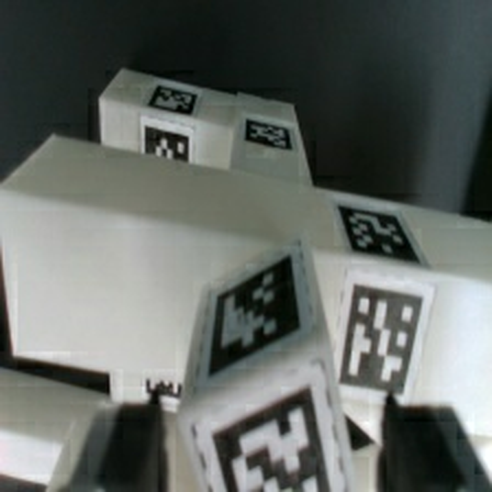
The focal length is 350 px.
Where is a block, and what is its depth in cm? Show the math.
Location: (260, 409)
Edges: (186, 391), (333, 363)
Size in the image = sqrt((333 - 186)**2 + (391 - 363)**2) = 150 px
True size ~ 2.9 cm
Depth = focal length * true size / size in the image = 350 * 2.9 / 150 = 6.8 cm
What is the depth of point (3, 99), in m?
0.185
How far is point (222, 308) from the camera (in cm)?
8.3
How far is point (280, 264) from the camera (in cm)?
8.4
